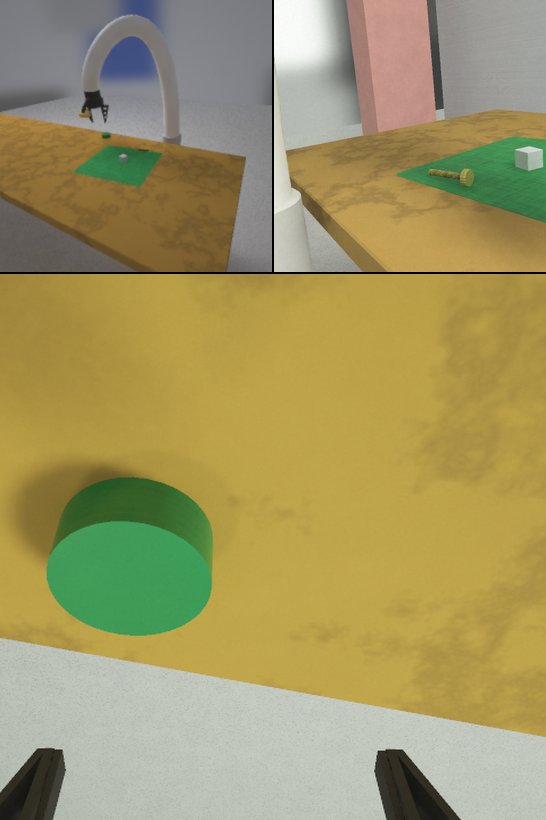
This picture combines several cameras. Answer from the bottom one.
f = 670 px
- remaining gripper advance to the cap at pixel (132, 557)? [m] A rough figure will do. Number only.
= 0.06
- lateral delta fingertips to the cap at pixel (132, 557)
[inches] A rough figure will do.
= left by 1
